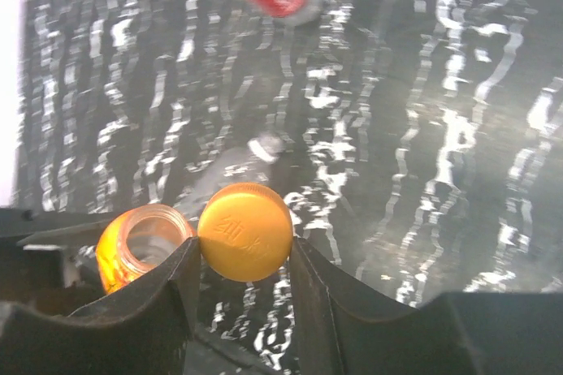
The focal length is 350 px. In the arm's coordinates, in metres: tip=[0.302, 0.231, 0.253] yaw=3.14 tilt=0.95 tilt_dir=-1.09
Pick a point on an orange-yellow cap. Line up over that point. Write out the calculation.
Orange-yellow cap: at (244, 222)
Where the gripper would land: (247, 243)
Error right in the image ≈ 0.005 m
Error up in the image ≈ 0.010 m
Image right, in the arm's axes = (cos(yaw), sin(yaw)) = (cos(3.14), sin(3.14)) = (-1.000, 0.002)
Image up, in the arm's axes = (-sin(yaw), cos(yaw)) = (-0.002, -1.000)
Move = error right × image right + error up × image up = 0.005 × (-1.000, 0.002) + 0.010 × (-0.002, -1.000) = (-0.005, -0.010) m
Goal = tip + move = (0.302, 0.231) + (-0.005, -0.010) = (0.297, 0.221) m
Distance to move = √((-0.005)² + (-0.010)²) = 0.011 m
Already lined up (within 0.02 m)? 0.011 < 0.02, so yes
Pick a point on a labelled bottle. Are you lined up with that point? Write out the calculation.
Labelled bottle: at (242, 165)
Where the gripper would land: (247, 243)
Error right in the image ≈ -0.126 m
Error up in the image ≈ 0.037 m
Image right, in the arm's axes = (cos(yaw), sin(yaw)) = (cos(3.14), sin(3.14)) = (-1.000, 0.002)
Image up, in the arm's axes = (-sin(yaw), cos(yaw)) = (-0.002, -1.000)
Move = error right × image right + error up × image up = -0.126 × (-1.000, 0.002) + 0.037 × (-0.002, -1.000) = (0.126, -0.037) m
Goal = tip + move = (0.302, 0.231) + (0.126, -0.037) = (0.428, 0.194) m
Distance to move = √(0.126² + (-0.037)²) = 0.131 m
Lined up (within 0.02 m)? 0.131 ≥ 0.02, so no
